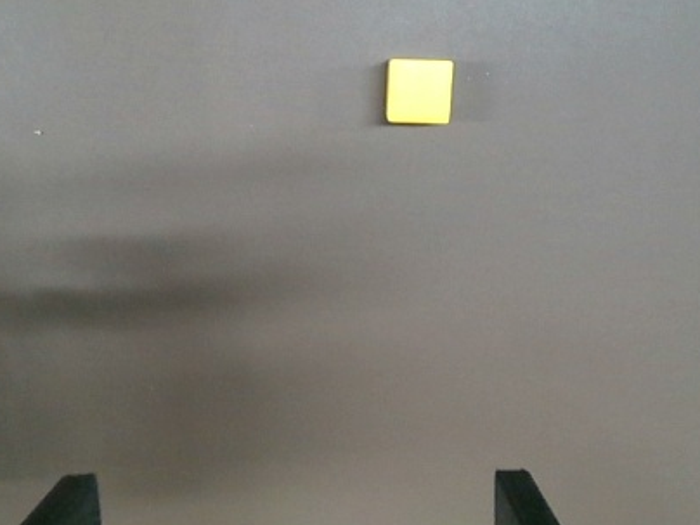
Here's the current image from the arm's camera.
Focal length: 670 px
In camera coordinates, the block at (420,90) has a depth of 53.7 cm.
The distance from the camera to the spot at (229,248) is 62.0 cm.
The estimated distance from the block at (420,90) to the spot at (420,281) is 17.9 cm.
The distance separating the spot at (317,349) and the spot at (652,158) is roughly 34.9 cm.
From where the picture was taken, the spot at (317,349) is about 64.6 cm away.
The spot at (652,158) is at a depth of 58.7 cm.
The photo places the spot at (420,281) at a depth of 62.5 cm.
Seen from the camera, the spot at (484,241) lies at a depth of 61.2 cm.
